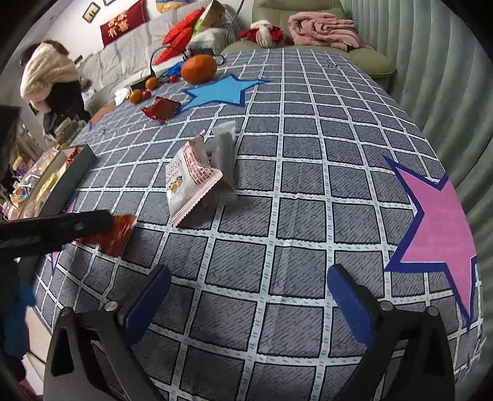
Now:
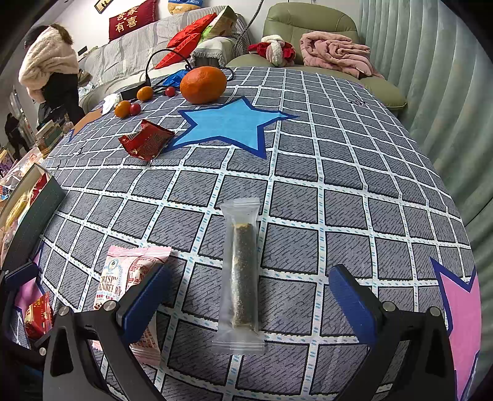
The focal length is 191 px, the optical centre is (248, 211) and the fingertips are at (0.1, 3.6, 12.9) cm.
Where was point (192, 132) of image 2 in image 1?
[194, 101]
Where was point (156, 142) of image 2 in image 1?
[168, 109]
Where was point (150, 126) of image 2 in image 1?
[163, 100]
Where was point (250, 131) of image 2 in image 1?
[235, 94]
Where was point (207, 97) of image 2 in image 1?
[203, 77]
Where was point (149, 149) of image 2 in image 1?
[164, 114]
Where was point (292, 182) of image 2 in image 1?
[261, 115]
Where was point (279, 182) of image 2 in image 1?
[252, 117]
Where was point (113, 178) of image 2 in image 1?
[138, 137]
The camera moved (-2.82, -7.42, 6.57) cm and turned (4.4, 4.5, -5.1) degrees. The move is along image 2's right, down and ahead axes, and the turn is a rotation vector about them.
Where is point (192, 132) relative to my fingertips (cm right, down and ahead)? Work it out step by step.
Same point in image 1: (194, 101)
Lens distortion: too large to triangulate
Depth by eye ≈ 21.0 cm
Right of the camera ≈ -6.8 cm
Down from the camera ≈ -9.6 cm
Offset = (right, down, depth) - fingertips = (-6.8, -9.6, 21.0) - (0.1, 3.6, 12.9) = (-6.9, -13.2, 8.1) cm
If I closed now, would that point be between the fingertips? no
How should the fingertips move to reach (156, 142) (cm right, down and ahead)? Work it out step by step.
Same point in image 1: (168, 109)
Lens distortion: too large to triangulate
Depth by eye ≈ 18.2 cm
Right of the camera ≈ -10.2 cm
Down from the camera ≈ -7.5 cm
Offset = (right, down, depth) - fingertips = (-10.2, -7.5, 18.2) - (0.1, 3.6, 12.9) = (-10.3, -11.1, 5.3) cm
If I closed now, would that point be between the fingertips? no
